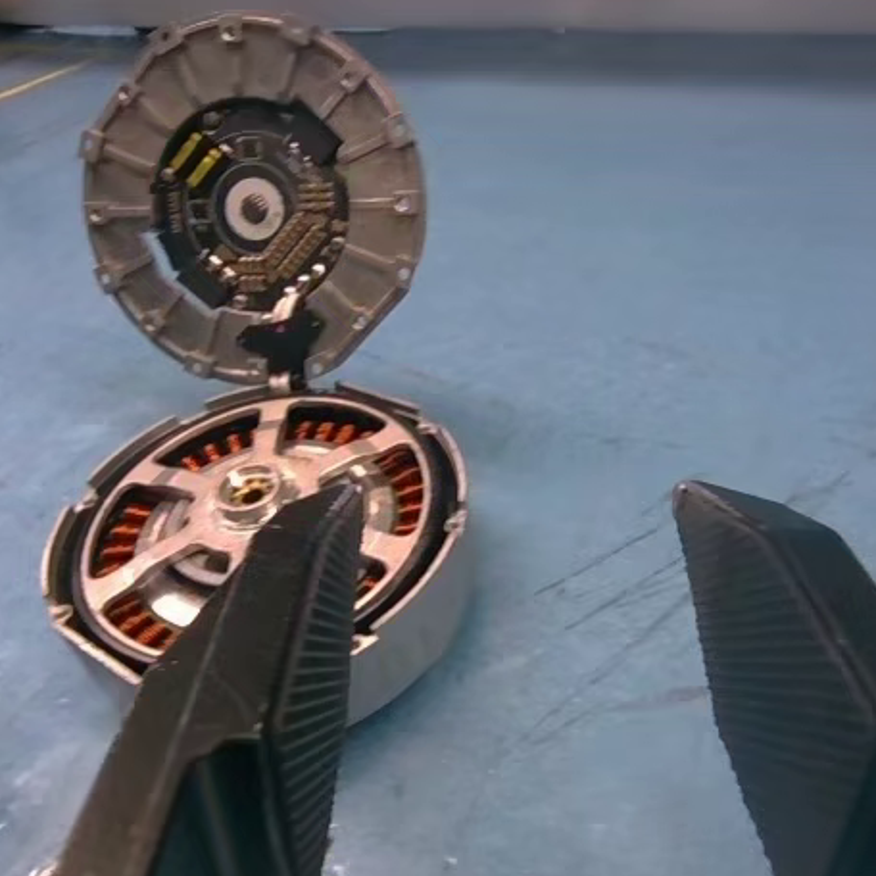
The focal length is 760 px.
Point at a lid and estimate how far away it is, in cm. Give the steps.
Position in the image: (256, 185)
Edges: (242, 13), (265, 381)
Size in the image = sqrt((265 - 242)^2 + (381 - 13)^2) = 369 px
Actual size: about 9.4 cm
Depth = focal length * actual size / size in the image = 760 * 9.4 / 369 = 19.4 cm
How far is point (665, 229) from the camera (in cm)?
33.9
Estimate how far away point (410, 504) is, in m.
0.176
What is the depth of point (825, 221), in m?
0.333
